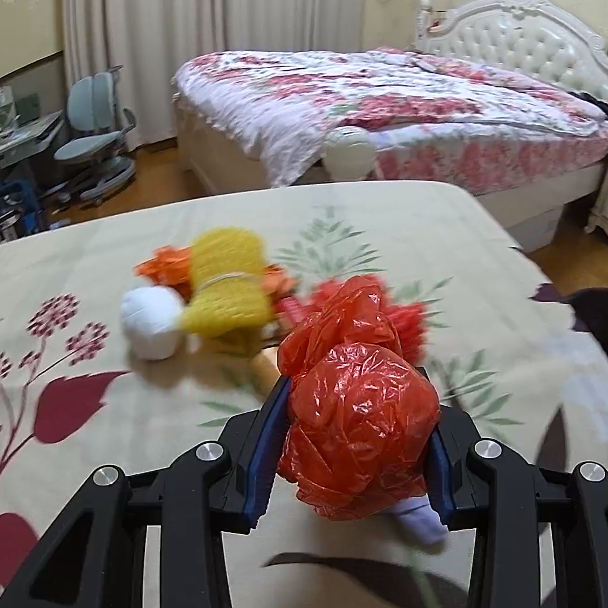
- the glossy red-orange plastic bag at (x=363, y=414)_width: 3.9 cm
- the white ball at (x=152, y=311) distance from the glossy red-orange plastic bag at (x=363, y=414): 16.7 cm
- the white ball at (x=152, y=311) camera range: 19.5 cm
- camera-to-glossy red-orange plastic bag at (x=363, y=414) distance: 8.3 cm
